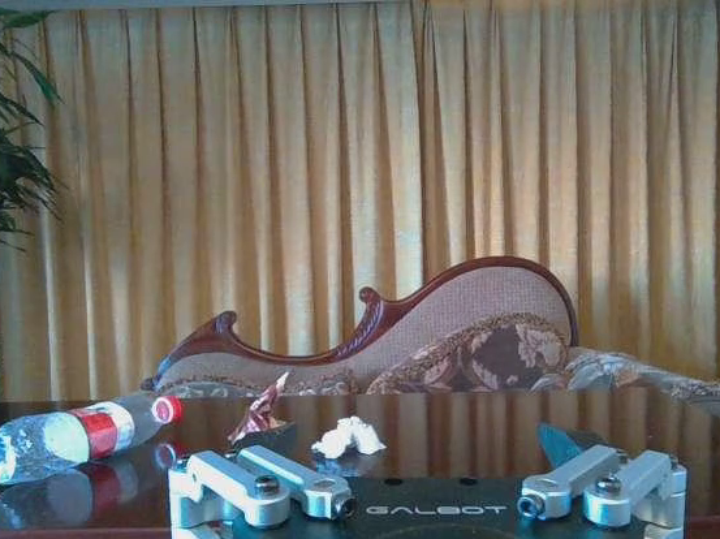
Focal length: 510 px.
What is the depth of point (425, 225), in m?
2.481
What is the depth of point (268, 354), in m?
2.010
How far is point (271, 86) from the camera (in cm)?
246.9
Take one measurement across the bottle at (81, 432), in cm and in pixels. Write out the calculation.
Actual span ≈ 5.2 cm
Opposite edges: (76, 410), (87, 460)
Apparent span = √((87 - 76)² + (460 - 410)²) = 51 px
